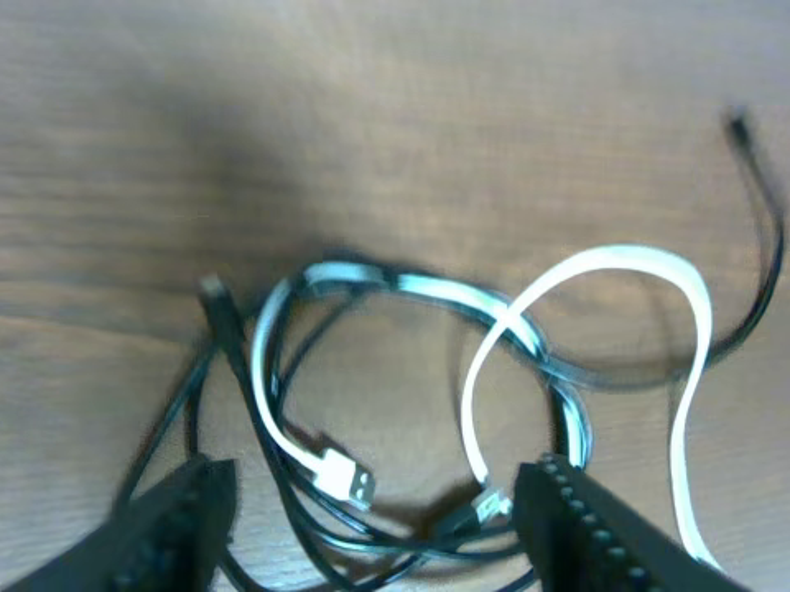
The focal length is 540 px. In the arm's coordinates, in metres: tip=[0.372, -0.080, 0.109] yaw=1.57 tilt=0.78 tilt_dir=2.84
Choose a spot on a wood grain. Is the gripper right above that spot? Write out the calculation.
Wood grain: pixel (109, 148)
Going straight down, the gripper lands at: (287, 465)
Offset right in the picture ≈ -0.080 m
Offset up in the picture ≈ 0.124 m
Picture right, in the arm's axes = (cos(yaw), sin(yaw)) = (cos(1.57), sin(1.57)) = (0.001, 1.000)
Picture up, in the arm's axes = (-sin(yaw), cos(yaw)) = (-1.000, 0.001)
Move = offset right × picture right + offset up × picture up = -0.080 × (0.001, 1.000) + 0.124 × (-1.000, 0.001) = (-0.124, -0.080) m
New position = tip + move = (0.372, -0.080) + (-0.124, -0.080) = (0.248, -0.160) m
Distance to move = √((-0.124)² + (-0.080)²) = 0.148 m
Lined up (within 0.02 m)? 0.148 ≥ 0.02, so no
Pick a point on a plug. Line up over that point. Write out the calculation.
Plug: pixel (344, 479)
Going straight down, the gripper lands at: (287, 465)
Offset right in the picture ≈ 0.022 m
Offset up in the picture ≈ -0.005 m
Picture right, in the arm's axes = (cos(yaw), sin(yaw)) = (cos(1.57), sin(1.57)) = (0.001, 1.000)
Picture up, in the arm's axes = (-sin(yaw), cos(yaw)) = (-1.000, 0.001)
Move = offset right × picture right + offset up × picture up = 0.022 × (0.001, 1.000) + (-0.005) × (-1.000, 0.001) = (0.005, 0.022) m
New position = tip + move = (0.372, -0.080) + (0.005, 0.022) = (0.377, -0.058) m
Distance to move = √(0.005² + 0.022²) = 0.023 m
Lined up before the move (within 0.02 m)? 0.023 ≥ 0.02, so no
